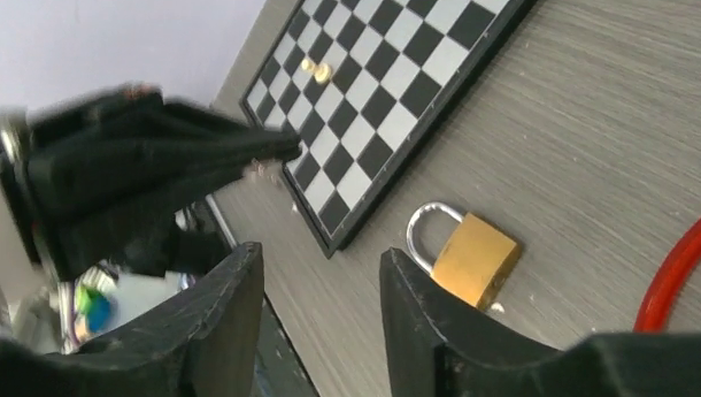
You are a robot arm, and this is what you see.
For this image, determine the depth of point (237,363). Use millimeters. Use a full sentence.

Point (237,363) sits 104 millimeters from the camera.

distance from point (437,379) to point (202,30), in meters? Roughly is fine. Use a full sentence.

The straight-line distance between point (437,379) and point (202,30) is 0.83 meters.

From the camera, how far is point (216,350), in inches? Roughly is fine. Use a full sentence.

Point (216,350) has a depth from the camera of 3 inches.

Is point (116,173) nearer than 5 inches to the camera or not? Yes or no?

No.

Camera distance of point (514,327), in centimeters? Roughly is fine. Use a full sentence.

From the lens, point (514,327) is about 36 centimeters away.

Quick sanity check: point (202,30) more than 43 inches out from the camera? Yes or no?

No.

